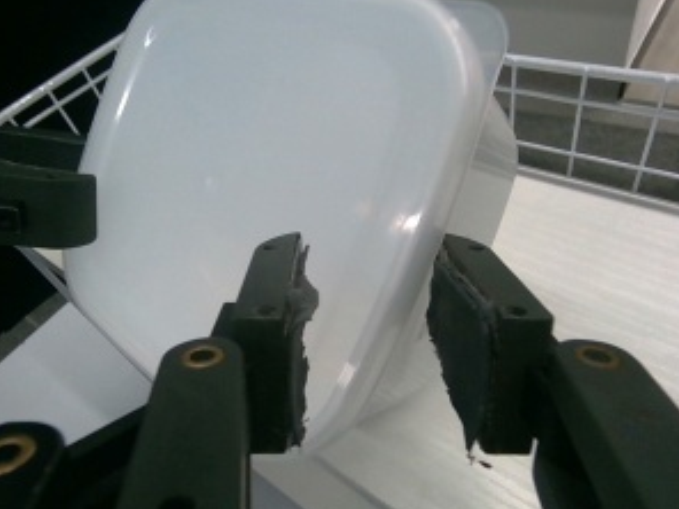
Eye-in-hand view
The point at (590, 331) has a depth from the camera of 0.170m.
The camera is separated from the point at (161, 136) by 0.181m.
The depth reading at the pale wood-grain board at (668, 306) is 0.171m.
